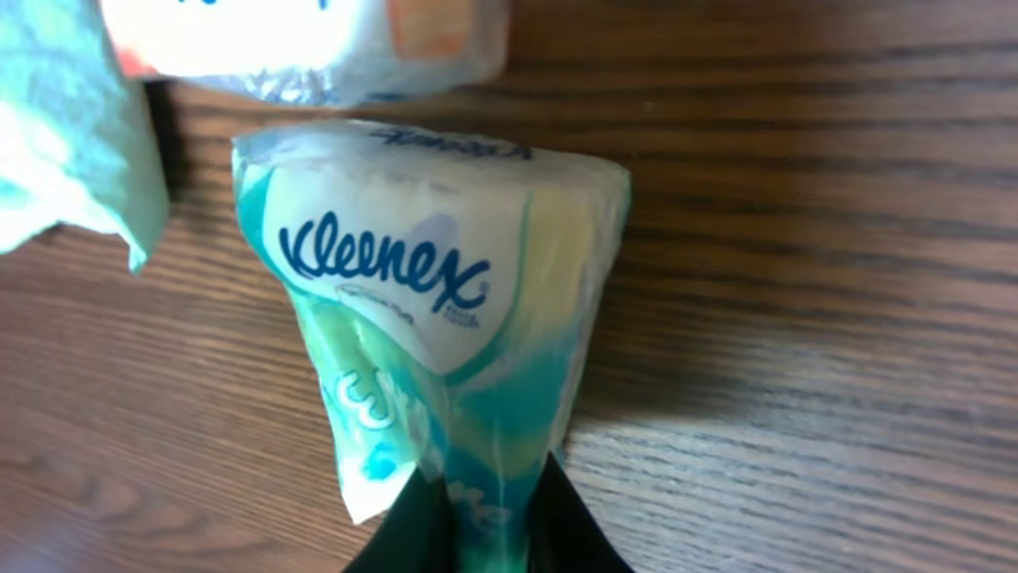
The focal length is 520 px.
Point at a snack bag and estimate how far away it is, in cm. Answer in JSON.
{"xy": [338, 53], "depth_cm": 5.7}
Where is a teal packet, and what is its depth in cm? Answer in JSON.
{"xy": [433, 236], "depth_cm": 6.1}
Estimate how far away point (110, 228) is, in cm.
10.0
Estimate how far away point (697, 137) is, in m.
0.076
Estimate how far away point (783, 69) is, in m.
0.069
